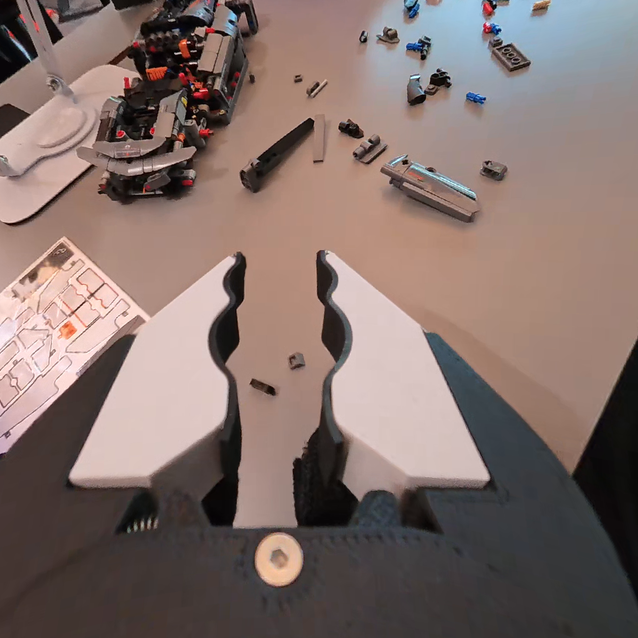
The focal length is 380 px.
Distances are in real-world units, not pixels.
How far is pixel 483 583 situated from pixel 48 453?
69 mm

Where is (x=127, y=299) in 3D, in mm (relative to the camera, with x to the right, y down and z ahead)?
(-144, -16, 268)

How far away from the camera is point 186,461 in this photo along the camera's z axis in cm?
6.5

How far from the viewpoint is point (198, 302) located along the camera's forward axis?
0.10 m

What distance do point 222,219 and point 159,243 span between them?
2.17 inches

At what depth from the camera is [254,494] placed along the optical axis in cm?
20.0

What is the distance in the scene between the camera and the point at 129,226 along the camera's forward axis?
1.001ft

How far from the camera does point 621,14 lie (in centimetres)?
32.0

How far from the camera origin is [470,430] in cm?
7.5

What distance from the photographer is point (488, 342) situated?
21.8 cm

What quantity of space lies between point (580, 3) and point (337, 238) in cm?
31.1

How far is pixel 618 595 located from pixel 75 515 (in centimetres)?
7.6

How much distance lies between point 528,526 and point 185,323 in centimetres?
7.9

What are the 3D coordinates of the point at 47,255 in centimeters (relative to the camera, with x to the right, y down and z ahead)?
(-23.7, -5.6, 30.4)

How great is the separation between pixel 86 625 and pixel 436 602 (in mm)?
41

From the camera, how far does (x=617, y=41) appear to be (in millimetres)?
306

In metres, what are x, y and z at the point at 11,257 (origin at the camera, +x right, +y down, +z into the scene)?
(-0.278, -0.056, 0.311)

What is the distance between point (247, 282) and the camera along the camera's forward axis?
0.26m
